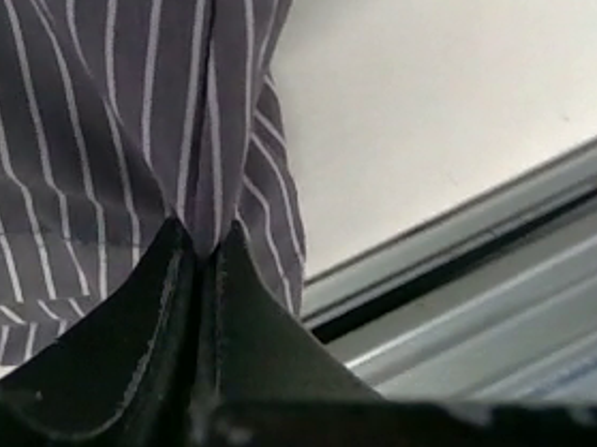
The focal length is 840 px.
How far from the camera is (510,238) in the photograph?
25.0 cm

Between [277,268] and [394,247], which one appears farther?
[394,247]

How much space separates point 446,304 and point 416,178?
5.6 centimetres

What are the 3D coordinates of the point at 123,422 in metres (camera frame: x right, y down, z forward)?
(-0.014, 0.015, 0.066)

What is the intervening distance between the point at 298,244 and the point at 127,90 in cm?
6.6

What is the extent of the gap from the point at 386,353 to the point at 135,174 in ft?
0.38

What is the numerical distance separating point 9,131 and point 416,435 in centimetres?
14.3

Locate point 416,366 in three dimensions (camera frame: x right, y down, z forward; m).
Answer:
(0.035, 0.043, 0.264)

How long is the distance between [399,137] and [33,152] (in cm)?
8.4

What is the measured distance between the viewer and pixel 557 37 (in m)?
0.20

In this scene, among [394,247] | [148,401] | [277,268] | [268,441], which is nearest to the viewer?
[268,441]

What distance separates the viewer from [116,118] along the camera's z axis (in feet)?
0.52

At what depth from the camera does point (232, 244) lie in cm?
12.8

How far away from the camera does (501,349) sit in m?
0.28

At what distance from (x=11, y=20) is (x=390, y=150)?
0.09 metres

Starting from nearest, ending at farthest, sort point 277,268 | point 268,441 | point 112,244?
point 268,441 → point 112,244 → point 277,268

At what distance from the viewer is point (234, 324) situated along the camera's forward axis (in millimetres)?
96

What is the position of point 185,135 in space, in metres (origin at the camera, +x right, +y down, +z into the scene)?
(-0.022, -0.017, 0.158)

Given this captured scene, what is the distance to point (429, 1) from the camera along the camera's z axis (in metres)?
0.18

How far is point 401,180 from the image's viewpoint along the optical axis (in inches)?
8.22

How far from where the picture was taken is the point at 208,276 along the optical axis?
114 millimetres

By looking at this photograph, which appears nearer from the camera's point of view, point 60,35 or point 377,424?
point 377,424

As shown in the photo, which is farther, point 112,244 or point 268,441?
point 112,244
